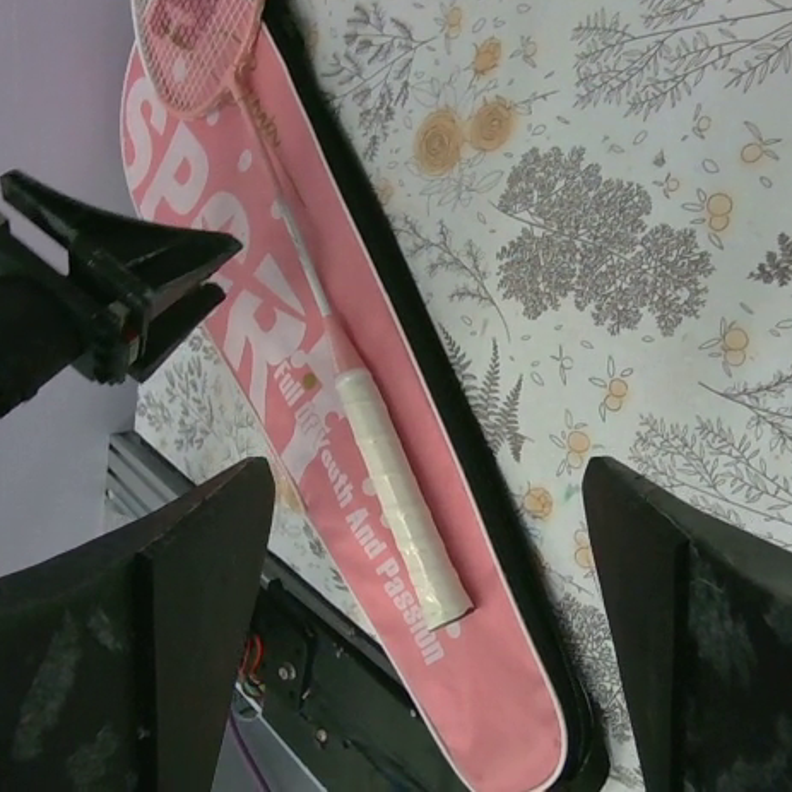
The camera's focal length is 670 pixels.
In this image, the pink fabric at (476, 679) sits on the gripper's right.
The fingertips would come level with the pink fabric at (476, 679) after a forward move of 38 mm.
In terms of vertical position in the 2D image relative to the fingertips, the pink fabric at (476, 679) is further down.
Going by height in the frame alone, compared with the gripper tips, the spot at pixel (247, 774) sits lower.
